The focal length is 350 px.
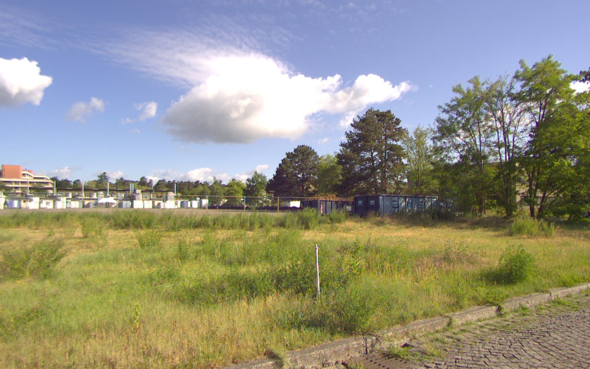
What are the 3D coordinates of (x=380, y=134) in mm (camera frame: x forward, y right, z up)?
(70413, 16864, 9372)

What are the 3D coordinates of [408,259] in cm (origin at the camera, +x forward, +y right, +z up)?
(767, 248, -156)

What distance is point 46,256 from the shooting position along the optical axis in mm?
7152

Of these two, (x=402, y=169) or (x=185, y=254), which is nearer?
(x=185, y=254)

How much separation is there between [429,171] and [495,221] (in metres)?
6.46

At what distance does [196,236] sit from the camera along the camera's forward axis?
13.2 m

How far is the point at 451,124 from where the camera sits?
989 inches

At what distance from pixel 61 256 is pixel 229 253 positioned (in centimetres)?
404

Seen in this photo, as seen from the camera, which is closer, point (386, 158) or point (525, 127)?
point (525, 127)

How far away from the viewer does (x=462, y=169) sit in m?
26.1

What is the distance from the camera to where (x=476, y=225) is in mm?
17382

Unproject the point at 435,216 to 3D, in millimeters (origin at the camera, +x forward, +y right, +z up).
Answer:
(23926, 9488, -2060)

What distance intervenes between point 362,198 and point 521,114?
1241 centimetres

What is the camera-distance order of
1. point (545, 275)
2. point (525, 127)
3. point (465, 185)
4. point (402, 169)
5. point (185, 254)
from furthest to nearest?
1. point (402, 169)
2. point (465, 185)
3. point (525, 127)
4. point (185, 254)
5. point (545, 275)

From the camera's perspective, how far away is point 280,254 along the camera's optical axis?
8.24m

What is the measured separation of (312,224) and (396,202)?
979 centimetres

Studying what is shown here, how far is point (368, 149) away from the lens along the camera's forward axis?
6766cm

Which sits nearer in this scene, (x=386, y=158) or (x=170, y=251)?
(x=170, y=251)

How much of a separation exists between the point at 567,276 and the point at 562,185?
1994cm

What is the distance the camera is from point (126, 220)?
17.1 m

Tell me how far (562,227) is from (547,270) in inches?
523

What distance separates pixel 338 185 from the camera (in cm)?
6428

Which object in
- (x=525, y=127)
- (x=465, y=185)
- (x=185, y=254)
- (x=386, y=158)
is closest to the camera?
(x=185, y=254)
